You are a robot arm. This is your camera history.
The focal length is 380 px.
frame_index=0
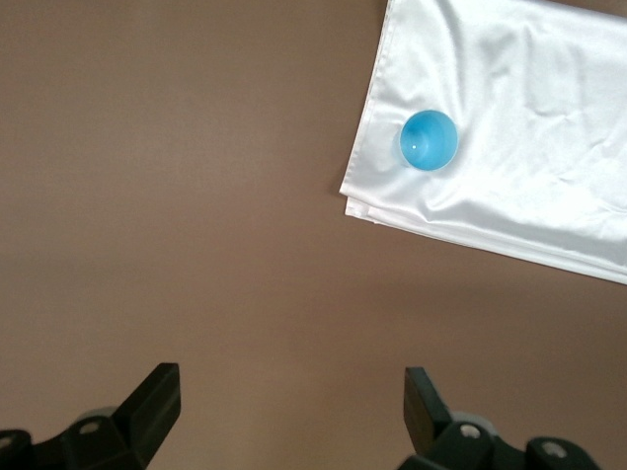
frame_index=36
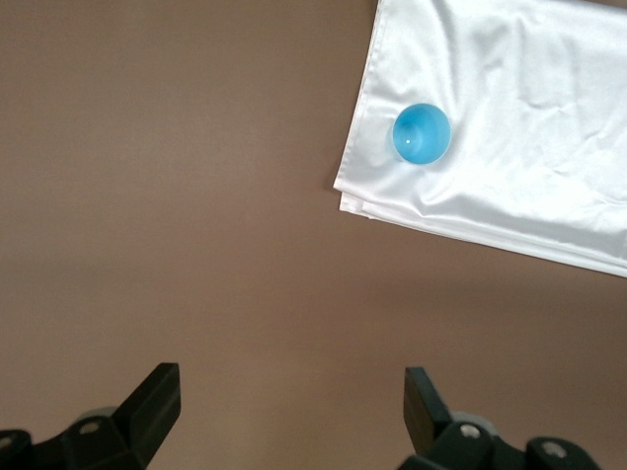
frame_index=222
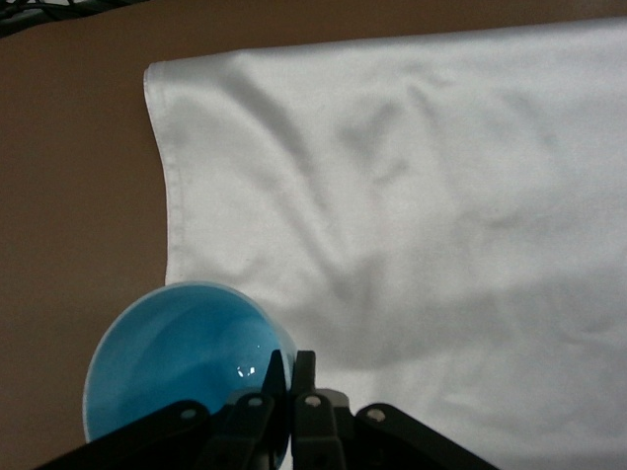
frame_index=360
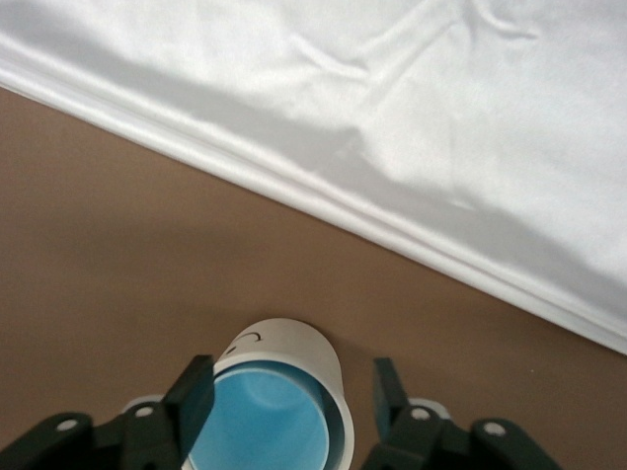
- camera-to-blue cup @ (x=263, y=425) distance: 0.212m
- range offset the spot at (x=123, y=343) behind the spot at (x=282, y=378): 0.074m
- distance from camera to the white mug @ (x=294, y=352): 0.207m
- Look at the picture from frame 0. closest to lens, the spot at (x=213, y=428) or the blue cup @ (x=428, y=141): The blue cup @ (x=428, y=141)
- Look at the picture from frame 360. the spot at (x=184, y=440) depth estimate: 0.125m
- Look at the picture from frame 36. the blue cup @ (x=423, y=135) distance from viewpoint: 0.493m
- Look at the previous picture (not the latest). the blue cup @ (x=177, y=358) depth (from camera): 0.177m
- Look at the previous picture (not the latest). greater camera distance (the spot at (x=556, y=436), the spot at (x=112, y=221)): The spot at (x=112, y=221)
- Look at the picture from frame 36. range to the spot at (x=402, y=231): 0.576m
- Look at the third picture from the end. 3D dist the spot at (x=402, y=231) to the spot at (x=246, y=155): 0.260m
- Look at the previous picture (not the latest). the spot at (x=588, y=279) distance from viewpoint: 0.266m
